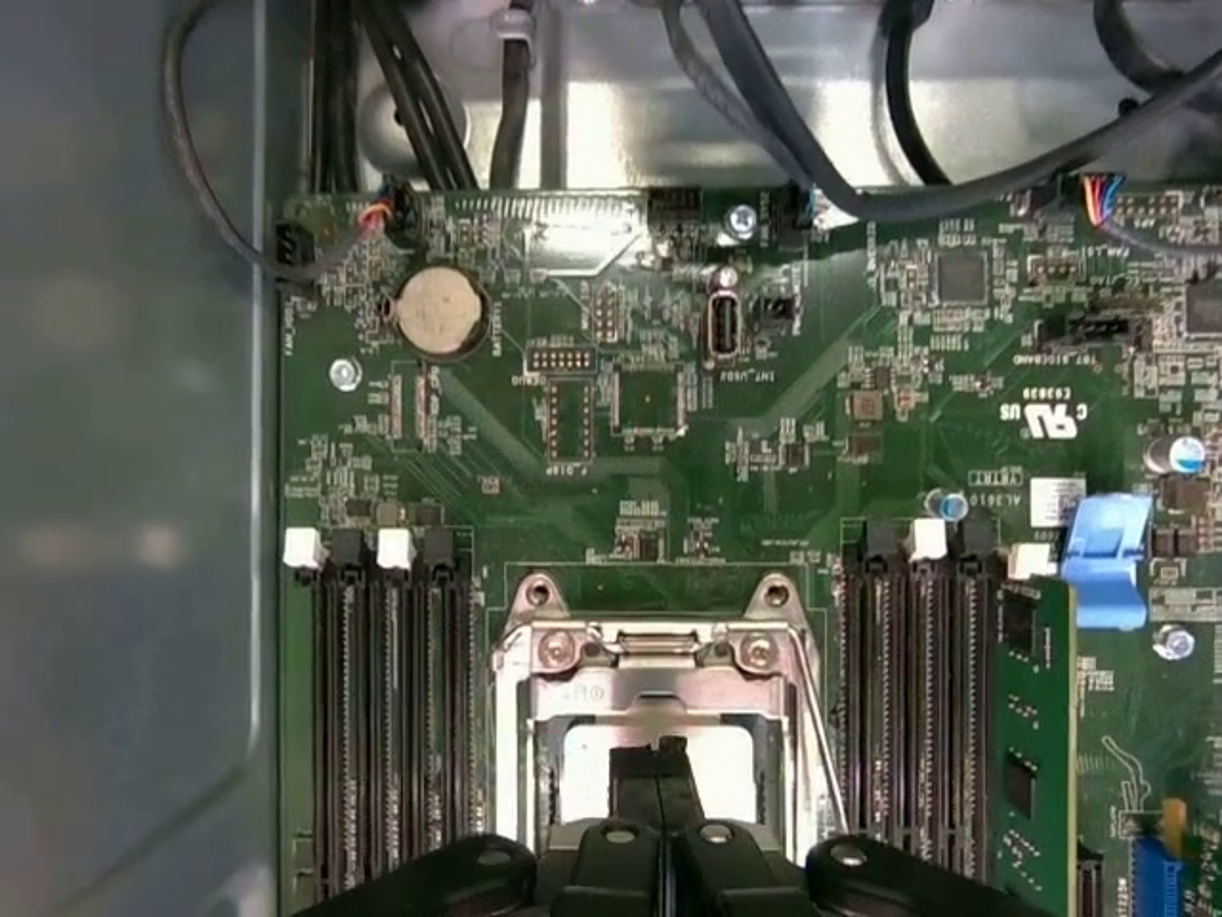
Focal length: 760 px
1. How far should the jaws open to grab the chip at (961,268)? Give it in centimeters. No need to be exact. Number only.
1
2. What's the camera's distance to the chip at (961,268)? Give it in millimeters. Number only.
178
